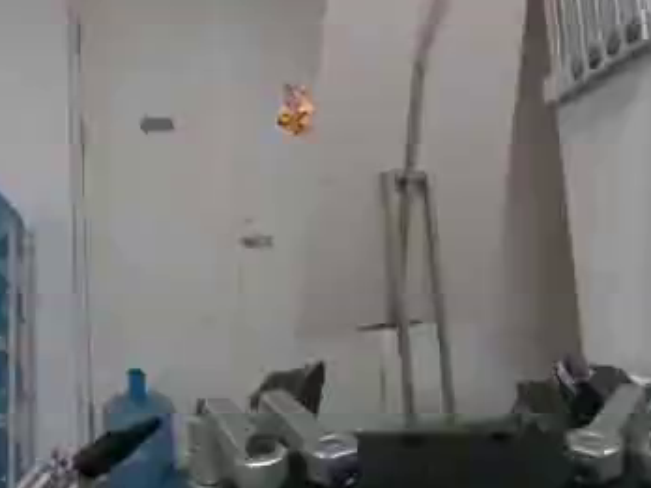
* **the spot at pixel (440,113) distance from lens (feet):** 5
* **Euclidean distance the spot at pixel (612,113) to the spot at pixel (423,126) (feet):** 2
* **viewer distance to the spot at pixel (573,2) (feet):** 6
